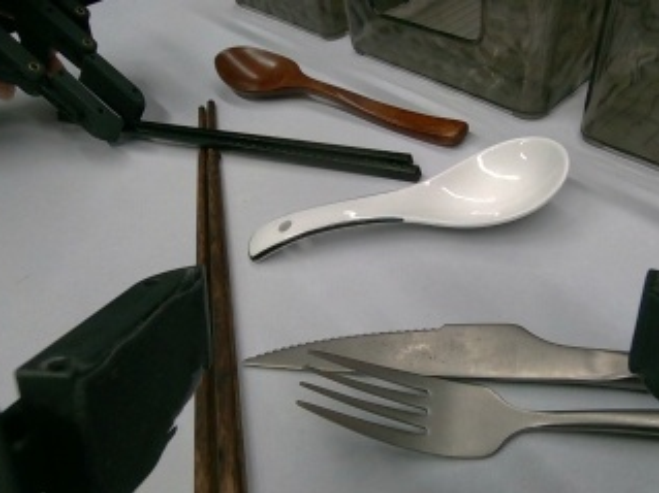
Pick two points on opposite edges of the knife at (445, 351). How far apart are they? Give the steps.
Physical span ≈ 1.8 cm
Edges: (444, 376), (447, 324)
Span in the image = sqrt((447 - 444)^2 + (376 - 324)^2) = 52 px
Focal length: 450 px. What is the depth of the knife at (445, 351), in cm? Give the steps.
Distance from the camera = focal length * physical span / span in the image = 450 * 1.8 / 52 = 15.6 cm
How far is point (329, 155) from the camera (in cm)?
22.4
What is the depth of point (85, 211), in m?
0.24
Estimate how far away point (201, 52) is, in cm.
34.8
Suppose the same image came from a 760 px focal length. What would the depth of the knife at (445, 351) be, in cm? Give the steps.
Distance from the camera = focal length * physical span / span in the image = 760 * 1.8 / 52 = 26.3 cm
